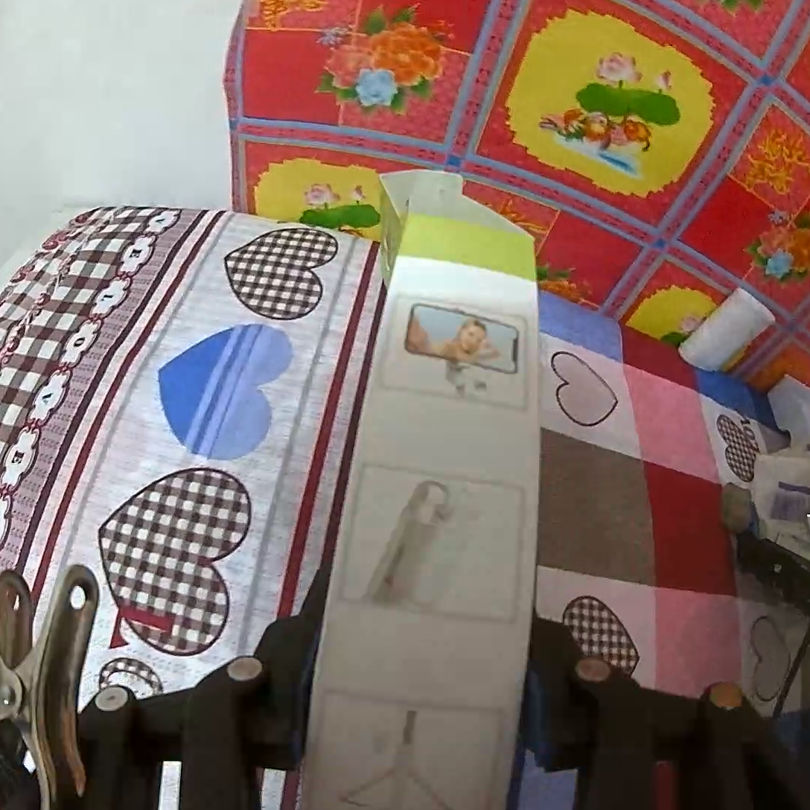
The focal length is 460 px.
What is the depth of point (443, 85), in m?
0.195
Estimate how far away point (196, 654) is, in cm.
16.1
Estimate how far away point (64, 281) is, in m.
0.228
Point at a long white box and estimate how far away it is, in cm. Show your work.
Pixel: (447, 478)
Edges: (337, 544), (535, 571)
Apparent size = √((535 - 337)² + (571 - 544)²) = 200 px
True size ≈ 4.1 cm
Distance from the camera = focal length · true size / apparent size = 460 · 4.1 / 200 = 9.4 cm
